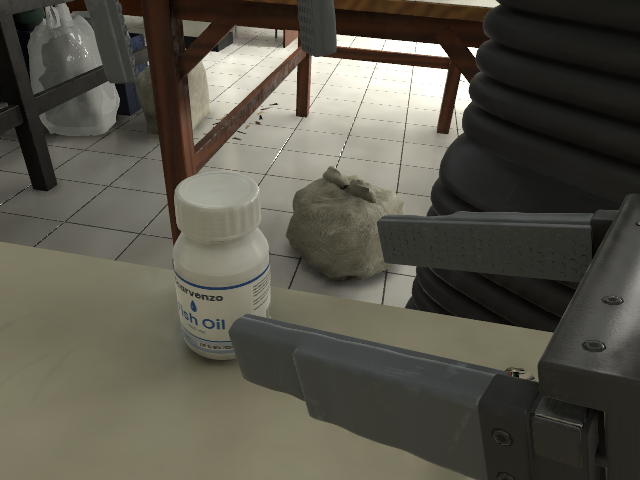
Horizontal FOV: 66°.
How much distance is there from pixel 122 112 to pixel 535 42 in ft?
9.152

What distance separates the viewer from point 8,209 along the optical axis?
1949 millimetres

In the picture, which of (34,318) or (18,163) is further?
(18,163)

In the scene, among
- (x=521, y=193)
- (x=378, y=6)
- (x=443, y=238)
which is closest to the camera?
(x=443, y=238)

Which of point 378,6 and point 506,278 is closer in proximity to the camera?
point 506,278

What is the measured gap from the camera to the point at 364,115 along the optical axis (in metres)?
3.095

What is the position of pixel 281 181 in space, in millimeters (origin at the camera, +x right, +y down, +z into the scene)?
(-178, -270, 2277)

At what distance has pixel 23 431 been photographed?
0.789 ft

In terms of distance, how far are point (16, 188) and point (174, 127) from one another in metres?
1.194

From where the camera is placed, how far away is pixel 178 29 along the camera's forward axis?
1.209m

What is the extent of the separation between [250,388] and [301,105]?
2.841 m

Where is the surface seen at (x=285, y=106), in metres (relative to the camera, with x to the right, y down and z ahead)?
(-0.221, -0.854, 3.157)

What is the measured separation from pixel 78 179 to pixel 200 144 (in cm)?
95.6

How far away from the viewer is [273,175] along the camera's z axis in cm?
232.5

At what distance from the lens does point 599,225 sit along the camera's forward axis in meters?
0.188

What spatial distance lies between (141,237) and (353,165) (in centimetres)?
110.5

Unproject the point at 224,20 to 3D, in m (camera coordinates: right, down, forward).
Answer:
(-0.224, -0.515, 1.157)

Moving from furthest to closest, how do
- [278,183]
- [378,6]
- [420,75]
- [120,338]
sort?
1. [420,75]
2. [278,183]
3. [378,6]
4. [120,338]

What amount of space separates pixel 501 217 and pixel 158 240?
1.746 meters

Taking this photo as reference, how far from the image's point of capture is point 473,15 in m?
1.006

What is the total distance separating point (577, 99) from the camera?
1.578ft

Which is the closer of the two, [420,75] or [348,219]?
[348,219]

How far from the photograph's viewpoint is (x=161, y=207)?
202.4 cm
